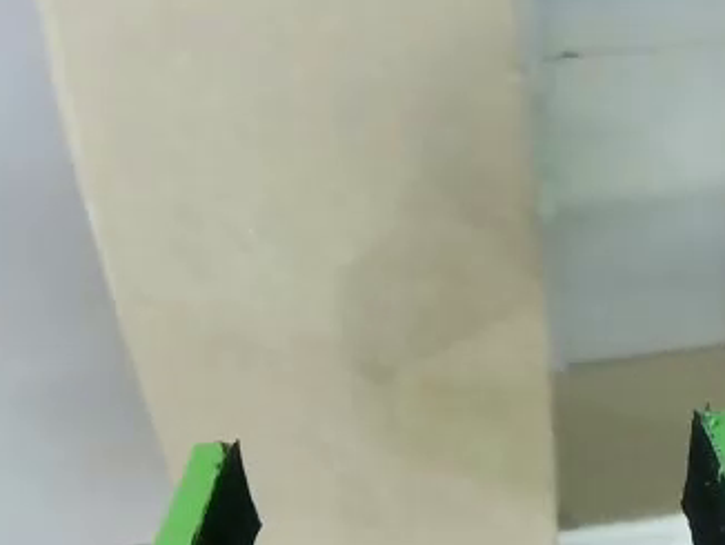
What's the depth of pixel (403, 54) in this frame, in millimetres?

134 millimetres.

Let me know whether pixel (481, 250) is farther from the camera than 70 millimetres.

Yes.

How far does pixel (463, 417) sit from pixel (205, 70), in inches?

3.5 inches.

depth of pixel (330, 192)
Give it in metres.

0.156 metres.

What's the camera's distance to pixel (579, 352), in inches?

12.6 inches.

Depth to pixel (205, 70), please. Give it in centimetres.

16.1 centimetres.

